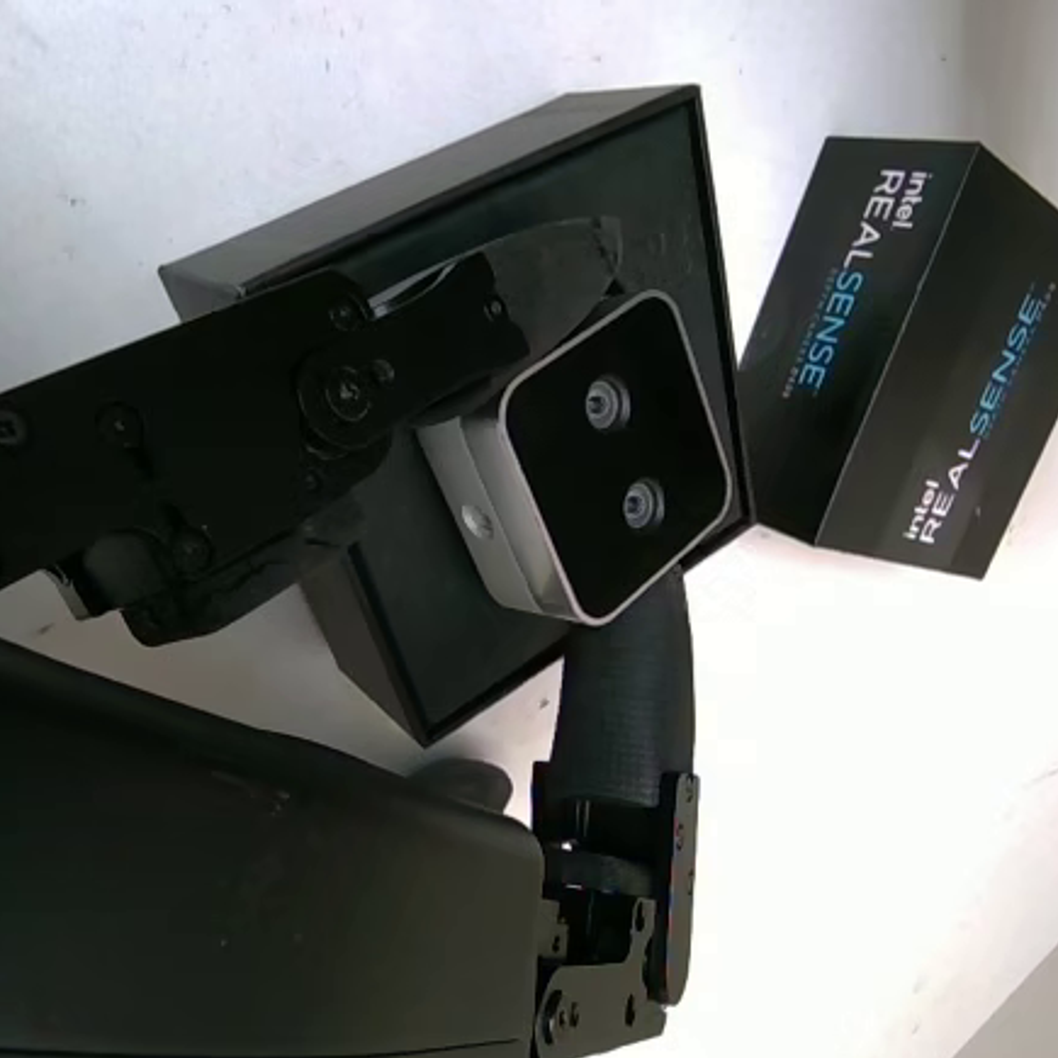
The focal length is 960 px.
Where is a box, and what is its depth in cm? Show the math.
Location: (940, 302)
Edge pixels: (839, 549), (995, 158)
Span in the image = sqrt((995 - 839)^2 + (549 - 158)^2) = 421 px
Actual span: about 9.1 cm
Distance from the camera = focal length * actual span / span in the image = 960 * 9.1 / 421 = 20.8 cm
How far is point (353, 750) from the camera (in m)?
0.22
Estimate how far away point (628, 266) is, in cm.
15.8
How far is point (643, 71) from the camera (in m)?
0.19
